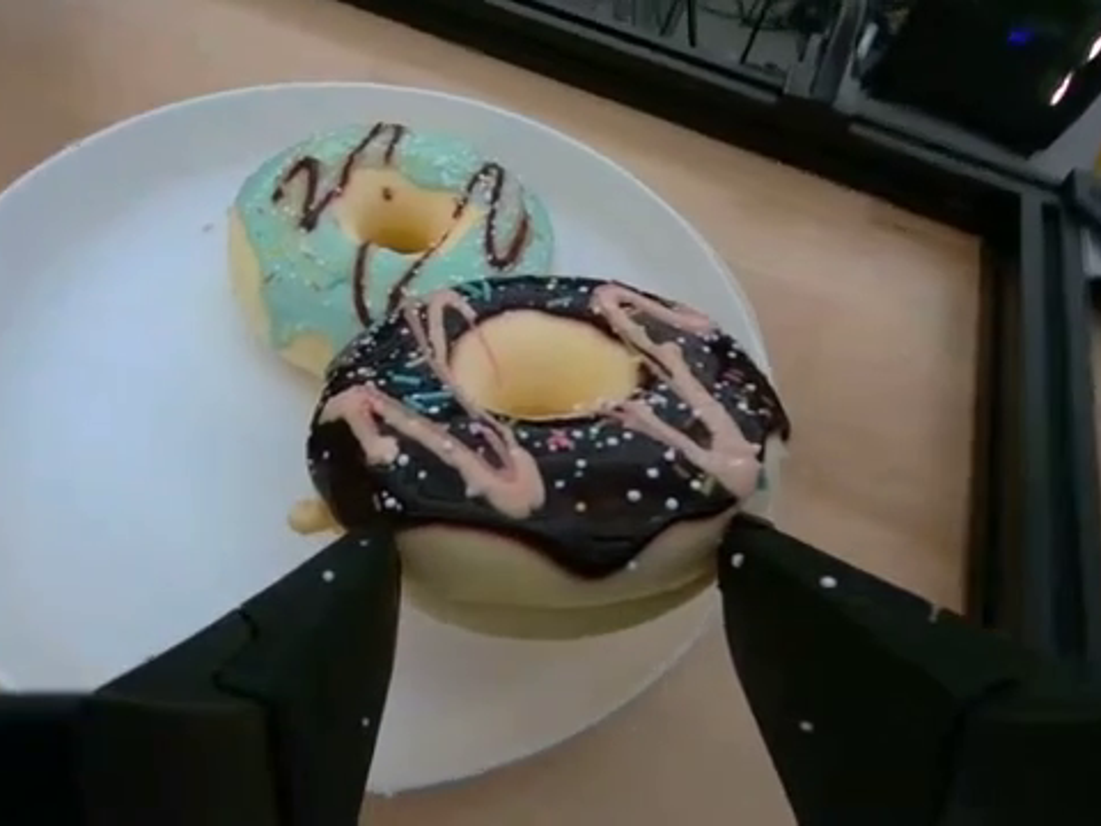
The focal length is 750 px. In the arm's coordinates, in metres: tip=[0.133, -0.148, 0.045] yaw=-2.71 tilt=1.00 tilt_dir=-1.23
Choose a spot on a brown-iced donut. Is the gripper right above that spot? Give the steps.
Brown-iced donut: pixel (540, 448)
Where the gripper would land: (559, 544)
Offset right in the picture: about -0.006 m
Offset up in the picture: about 0.007 m
Picture right, in the arm's axes = (cos(yaw), sin(yaw)) = (cos(-2.71), sin(-2.71)) = (-0.908, -0.418)
Picture up, in the arm's axes = (-sin(yaw), cos(yaw)) = (0.418, -0.908)
Move = offset right * picture right + offset up * picture up = -0.006 * (-0.908, -0.418) + 0.007 * (0.418, -0.908) = (0.008, -0.004) m
Target = tip + move = (0.133, -0.148) + (0.008, -0.004) = (0.141, -0.152) m
Distance to move = sqrt(0.008^2 + (-0.004)^2) = 0.009 m
Lined up (within 0.02 m)? 0.009 < 0.02, so yes
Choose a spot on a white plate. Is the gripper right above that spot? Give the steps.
White plate: pixel (72, 414)
Where the gripper would land: (559, 544)
Offset right in the picture: about -0.099 m
Offset up in the picture: about 0.050 m
Picture right, in the arm's axes = (cos(yaw), sin(yaw)) = (cos(-2.71), sin(-2.71)) = (-0.908, -0.418)
Picture up, in the arm's axes = (-sin(yaw), cos(yaw)) = (0.418, -0.908)
Move = offset right * picture right + offset up * picture up = -0.099 * (-0.908, -0.418) + 0.050 * (0.418, -0.908) = (0.111, -0.004) m
Target = tip + move = (0.133, -0.148) + (0.111, -0.004) = (0.244, -0.152) m
Distance to move = sqrt(0.111^2 + (-0.004)^2) = 0.111 m
Lined up (within 0.02 m)? 0.111 >= 0.02, so no
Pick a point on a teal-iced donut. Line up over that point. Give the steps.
Teal-iced donut: pixel (381, 230)
Where the gripper would land: (559, 544)
Offset right in the picture: about -0.035 m
Offset up in the picture: about 0.104 m
Picture right, in the arm's axes = (cos(yaw), sin(yaw)) = (cos(-2.71), sin(-2.71)) = (-0.908, -0.418)
Picture up, in the arm's axes = (-sin(yaw), cos(yaw)) = (0.418, -0.908)
Move = offset right * picture right + offset up * picture up = -0.035 * (-0.908, -0.418) + 0.104 * (0.418, -0.908) = (0.075, -0.080) m
Target = tip + move = (0.133, -0.148) + (0.075, -0.080) = (0.208, -0.228) m
Distance to move = sqrt(0.075^2 + (-0.080)^2) = 0.110 m
Lined up to begin with (within 0.02 m)? 0.110 >= 0.02, so no
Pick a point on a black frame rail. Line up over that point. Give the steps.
Black frame rail: pixel (1035, 345)
Where the gripper would land: (559, 544)
Offset right in the picture: about 0.169 m
Offset up in the picture: about 0.104 m
Picture right, in the arm's axes = (cos(yaw), sin(yaw)) = (cos(-2.71), sin(-2.71)) = (-0.908, -0.418)
Picture up, in the arm's axes = (-sin(yaw), cos(yaw)) = (0.418, -0.908)
Move = offset right * picture right + offset up * picture up = 0.169 * (-0.908, -0.418) + 0.104 * (0.418, -0.908) = (-0.110, -0.165) m
Target = tip + move = (0.133, -0.148) + (-0.110, -0.165) = (0.023, -0.313) m
Distance to move = sqrt((-0.110)^2 + (-0.165)^2) = 0.198 m
Lined up to begin with (within 0.02 m)? 0.198 >= 0.02, so no
